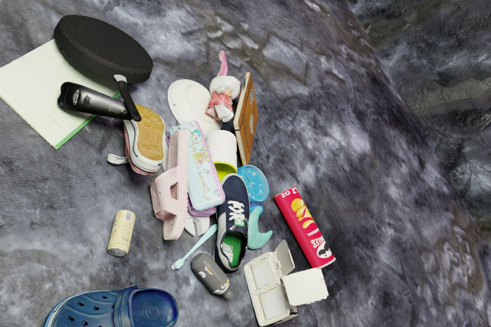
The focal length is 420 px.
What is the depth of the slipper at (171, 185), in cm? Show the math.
Opposite edges: (174, 132), (172, 240)
Physical size across the line of sight ≈ 22.3 cm
Apparent size = √((174 - 172)² + (240 - 132)²) = 108 px
Distance from the camera = focal length · physical size / apparent size = 420 · 22.3 / 108 = 86.7 cm
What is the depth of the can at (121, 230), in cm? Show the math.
Opposite edges: (127, 209), (116, 256)
Physical size across the line of sight ≈ 8.9 cm
Apparent size = √((127 - 116)² + (256 - 209)²) = 48 px
Distance from the camera = focal length · physical size / apparent size = 420 · 8.9 / 48 = 77.9 cm
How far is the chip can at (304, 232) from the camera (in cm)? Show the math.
Opposite edges: (284, 190), (325, 266)
Physical size across the line of sight ≈ 23.5 cm
Apparent size = √((325 - 284)² + (266 - 190)²) = 86 px
Distance from the camera = focal length · physical size / apparent size = 420 · 23.5 / 86 = 114.8 cm
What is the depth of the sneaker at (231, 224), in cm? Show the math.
Opposite edges: (235, 173), (228, 274)
Physical size across the line of sight ≈ 22.5 cm
Apparent size = √((235 - 228)² + (274 - 173)²) = 101 px
Distance from the camera = focal length · physical size / apparent size = 420 · 22.5 / 101 = 93.6 cm
